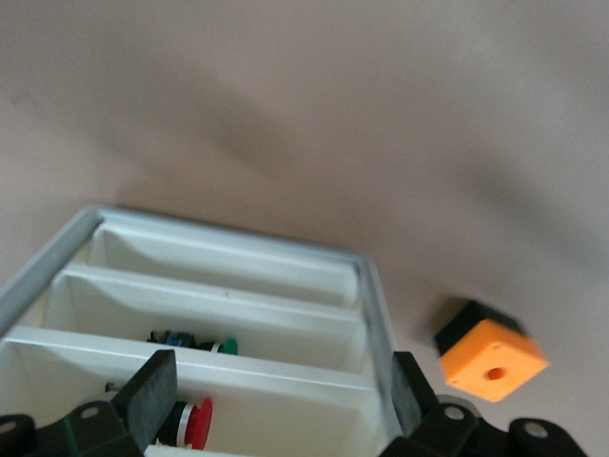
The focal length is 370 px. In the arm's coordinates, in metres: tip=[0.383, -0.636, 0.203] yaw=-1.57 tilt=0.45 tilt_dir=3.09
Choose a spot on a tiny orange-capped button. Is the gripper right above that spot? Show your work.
Tiny orange-capped button: pixel (493, 359)
Going straight down, the gripper lands at: (300, 181)
Gap right in the image ≈ 0.197 m
Gap up in the image ≈ -0.173 m
Image right, in the arm's axes = (cos(yaw), sin(yaw)) = (cos(-1.57), sin(-1.57)) = (0.001, -1.000)
Image up, in the arm's axes = (-sin(yaw), cos(yaw)) = (1.000, 0.001)
Move = gap right × image right + gap up × image up = 0.197 × (0.001, -1.000) + (-0.173) × (1.000, 0.001) = (-0.173, -0.197) m
Target = tip + move = (0.383, -0.636) + (-0.173, -0.197) = (0.210, -0.833) m
Length of the move = √((-0.173)² + (-0.197)²) = 0.262 m
Lined up (within 0.02 m)? 0.262 ≥ 0.02, so no
